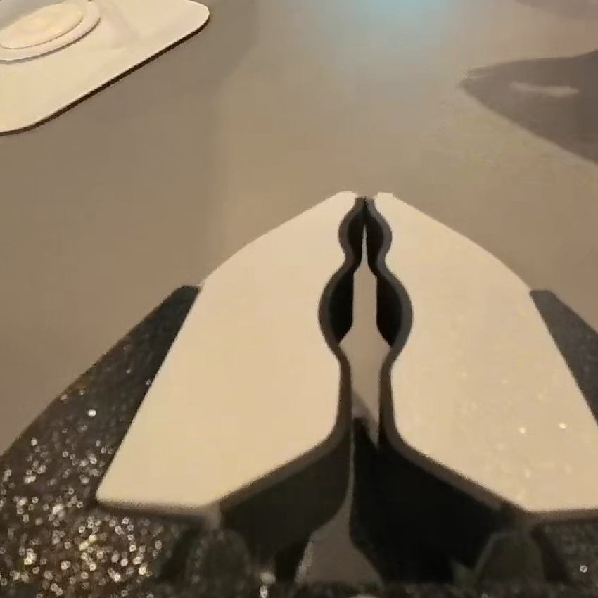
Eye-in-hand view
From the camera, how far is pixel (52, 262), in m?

Approximately 0.267 meters

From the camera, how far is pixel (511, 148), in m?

Approximately 0.240 meters

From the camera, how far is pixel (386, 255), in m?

Approximately 0.103 meters

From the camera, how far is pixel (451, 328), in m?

Approximately 0.087 meters

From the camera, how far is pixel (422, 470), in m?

Approximately 0.070 meters

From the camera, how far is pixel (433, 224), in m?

Approximately 0.110 meters

